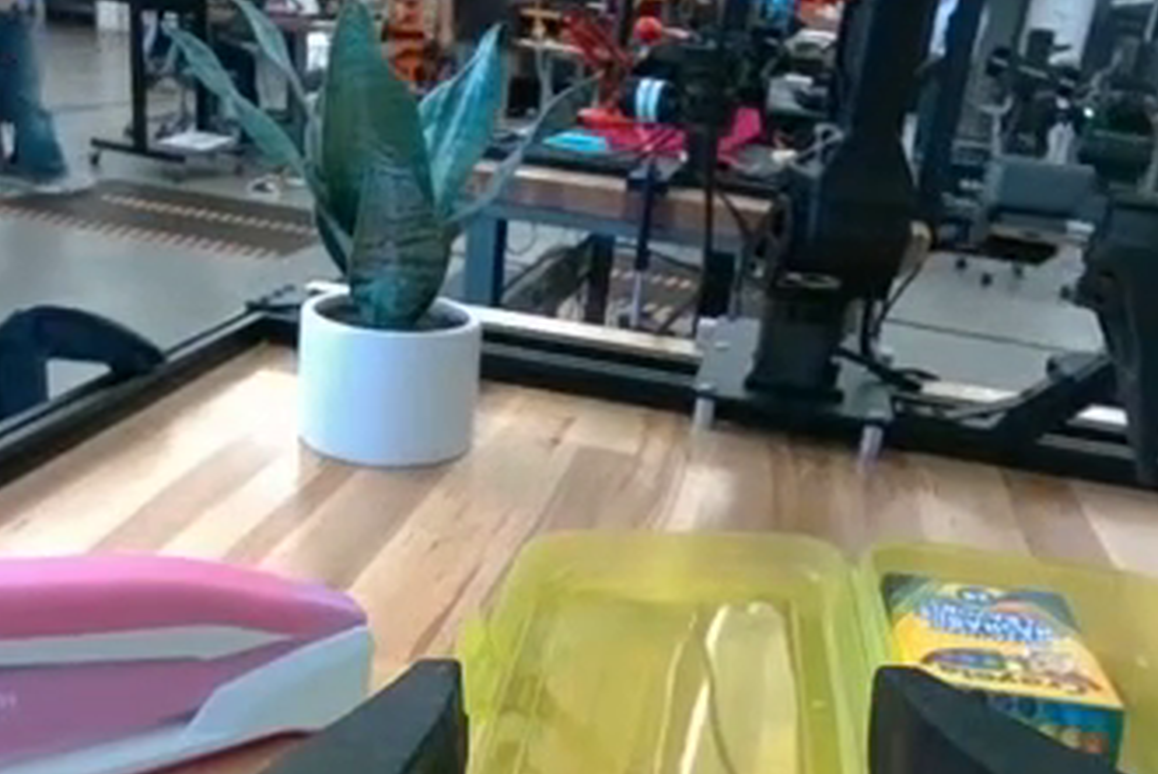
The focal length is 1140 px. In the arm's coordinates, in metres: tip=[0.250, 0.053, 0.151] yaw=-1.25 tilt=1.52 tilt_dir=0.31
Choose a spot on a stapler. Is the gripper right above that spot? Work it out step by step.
Stapler: at (43, 674)
Going straight down, the gripper lands: below the image
Offset right in the image ≈ -0.152 m
Offset up in the image ≈ 0.183 m
Image right, in the arm's axes = (cos(yaw), sin(yaw)) = (cos(-1.25), sin(-1.25)) = (0.315, -0.949)
Image up, in the arm's axes = (-sin(yaw), cos(yaw)) = (0.949, 0.315)
Move = offset right · image right + offset up · image up = -0.152 · (0.315, -0.949) + 0.183 · (0.949, 0.315) = (0.126, 0.202) m
Goal = tip + move = (0.250, 0.053) + (0.126, 0.202) = (0.376, 0.255) m
Distance to move = √(0.126² + 0.202²) = 0.238 m
Lined up (within 0.02 m)? 0.238 ≥ 0.02, so no
